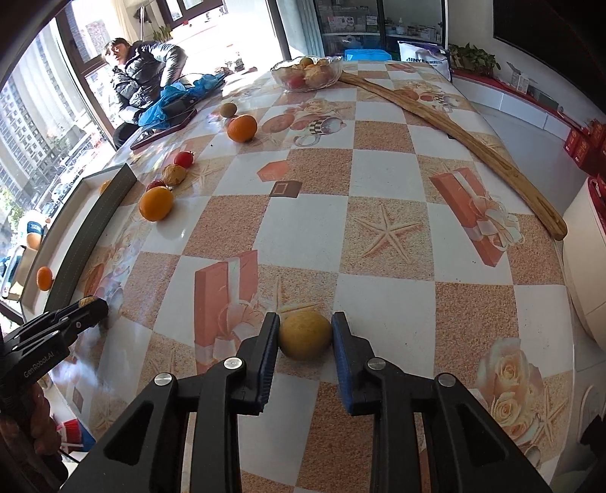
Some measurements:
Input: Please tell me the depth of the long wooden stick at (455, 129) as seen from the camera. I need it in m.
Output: Approximately 0.187 m.
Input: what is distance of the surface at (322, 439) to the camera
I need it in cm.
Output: Approximately 9.5 cm.
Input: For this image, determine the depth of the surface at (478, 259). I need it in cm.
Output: Approximately 12.8 cm.
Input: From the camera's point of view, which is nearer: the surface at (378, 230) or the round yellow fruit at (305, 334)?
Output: The round yellow fruit at (305, 334).
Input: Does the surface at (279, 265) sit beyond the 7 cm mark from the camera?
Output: Yes.
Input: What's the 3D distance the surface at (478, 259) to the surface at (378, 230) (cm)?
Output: Approximately 7.5 cm.
